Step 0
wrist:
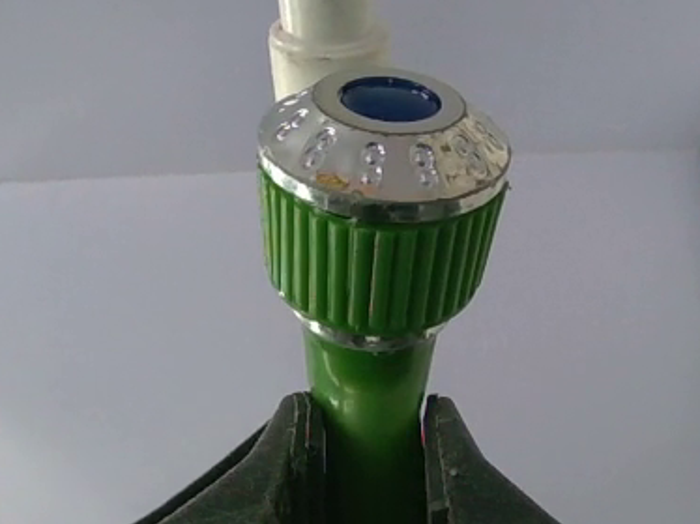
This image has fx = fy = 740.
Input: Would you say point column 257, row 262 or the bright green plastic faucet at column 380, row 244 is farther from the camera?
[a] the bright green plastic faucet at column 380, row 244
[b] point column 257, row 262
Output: [b]
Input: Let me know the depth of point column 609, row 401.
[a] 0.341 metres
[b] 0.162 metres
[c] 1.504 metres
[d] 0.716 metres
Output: [d]
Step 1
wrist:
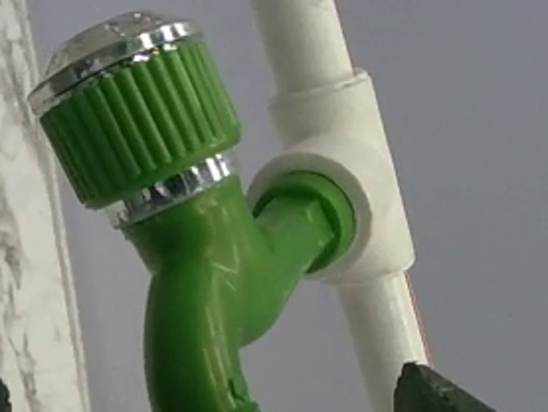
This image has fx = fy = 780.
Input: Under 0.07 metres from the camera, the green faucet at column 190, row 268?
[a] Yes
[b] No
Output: [b]
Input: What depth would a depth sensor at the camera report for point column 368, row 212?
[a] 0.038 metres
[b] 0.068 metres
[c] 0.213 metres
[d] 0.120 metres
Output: [c]
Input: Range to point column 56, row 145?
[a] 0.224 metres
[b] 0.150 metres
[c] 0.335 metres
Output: [b]
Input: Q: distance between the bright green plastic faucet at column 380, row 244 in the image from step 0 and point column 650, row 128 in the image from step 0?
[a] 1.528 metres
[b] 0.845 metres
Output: [b]
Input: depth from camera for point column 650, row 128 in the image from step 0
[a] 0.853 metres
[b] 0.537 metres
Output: [a]
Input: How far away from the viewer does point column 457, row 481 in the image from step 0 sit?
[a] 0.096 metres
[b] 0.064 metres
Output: [a]
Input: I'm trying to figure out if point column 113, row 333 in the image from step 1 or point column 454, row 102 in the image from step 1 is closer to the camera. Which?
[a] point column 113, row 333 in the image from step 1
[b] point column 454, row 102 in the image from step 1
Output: [b]
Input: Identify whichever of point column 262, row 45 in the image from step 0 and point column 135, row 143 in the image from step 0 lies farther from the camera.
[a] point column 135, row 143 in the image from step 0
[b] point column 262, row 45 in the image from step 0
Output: [a]
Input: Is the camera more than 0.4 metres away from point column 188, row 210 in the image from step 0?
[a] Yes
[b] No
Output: [a]
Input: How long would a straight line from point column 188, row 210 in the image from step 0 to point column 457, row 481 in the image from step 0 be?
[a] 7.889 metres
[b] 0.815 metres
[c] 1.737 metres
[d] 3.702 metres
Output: [b]
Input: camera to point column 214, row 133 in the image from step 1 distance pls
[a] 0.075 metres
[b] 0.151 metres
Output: [b]
